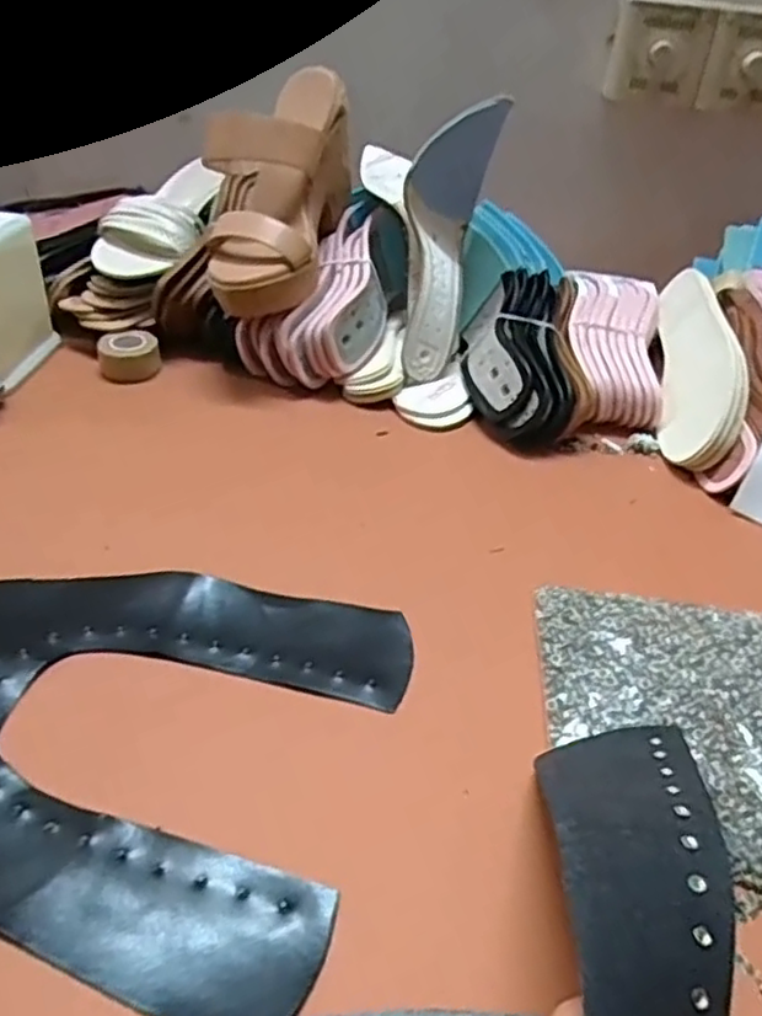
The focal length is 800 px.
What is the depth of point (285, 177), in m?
0.635
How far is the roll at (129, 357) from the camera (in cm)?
68.4
